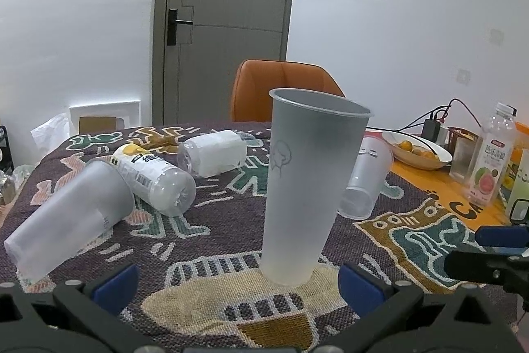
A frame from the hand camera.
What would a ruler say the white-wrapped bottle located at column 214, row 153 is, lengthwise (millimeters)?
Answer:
about 115 millimeters
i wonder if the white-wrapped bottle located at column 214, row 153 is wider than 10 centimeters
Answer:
no
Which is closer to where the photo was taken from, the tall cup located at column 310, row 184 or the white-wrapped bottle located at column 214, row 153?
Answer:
the tall cup
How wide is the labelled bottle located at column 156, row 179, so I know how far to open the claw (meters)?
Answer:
about 0.058 meters
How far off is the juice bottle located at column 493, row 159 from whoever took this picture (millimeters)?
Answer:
about 451 millimeters
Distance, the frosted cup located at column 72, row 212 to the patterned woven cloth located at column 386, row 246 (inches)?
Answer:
about 14.6 inches
